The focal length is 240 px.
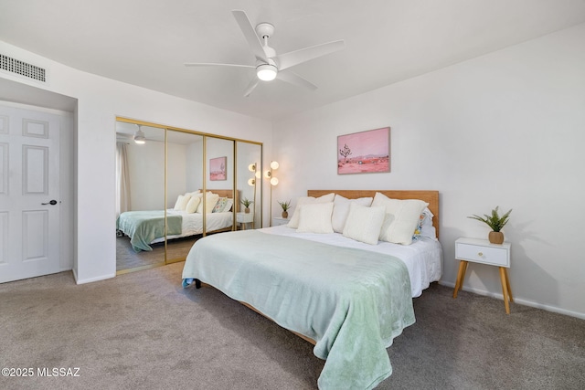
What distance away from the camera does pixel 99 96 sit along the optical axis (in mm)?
3020

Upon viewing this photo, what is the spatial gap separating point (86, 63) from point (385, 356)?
12.9 feet

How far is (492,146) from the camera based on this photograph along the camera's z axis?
254 centimetres

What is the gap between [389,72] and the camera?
115 inches

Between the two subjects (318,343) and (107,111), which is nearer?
(318,343)

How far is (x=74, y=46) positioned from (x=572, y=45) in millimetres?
4670

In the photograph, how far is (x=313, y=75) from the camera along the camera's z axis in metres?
2.99

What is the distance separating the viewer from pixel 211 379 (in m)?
1.45

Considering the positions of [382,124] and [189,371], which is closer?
[189,371]

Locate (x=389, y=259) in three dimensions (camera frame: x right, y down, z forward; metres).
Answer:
(0.76, 0.51, 1.88)

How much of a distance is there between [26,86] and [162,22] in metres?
1.80

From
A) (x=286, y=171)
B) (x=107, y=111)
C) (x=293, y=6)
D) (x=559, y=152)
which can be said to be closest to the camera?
(x=293, y=6)

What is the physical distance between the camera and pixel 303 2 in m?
1.82

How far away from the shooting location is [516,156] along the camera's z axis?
2.41 metres

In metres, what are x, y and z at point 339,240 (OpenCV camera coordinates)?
(0.50, 0.49, 2.58)

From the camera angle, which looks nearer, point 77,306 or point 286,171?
point 77,306

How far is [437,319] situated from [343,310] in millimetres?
1359

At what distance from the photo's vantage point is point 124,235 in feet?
10.8

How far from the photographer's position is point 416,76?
3029mm

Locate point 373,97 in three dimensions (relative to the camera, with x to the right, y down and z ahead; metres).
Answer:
(1.16, -1.40, 3.45)

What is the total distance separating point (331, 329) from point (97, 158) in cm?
337

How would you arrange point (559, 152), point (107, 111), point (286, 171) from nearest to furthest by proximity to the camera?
point (559, 152) → point (107, 111) → point (286, 171)

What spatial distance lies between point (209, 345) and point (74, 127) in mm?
3387
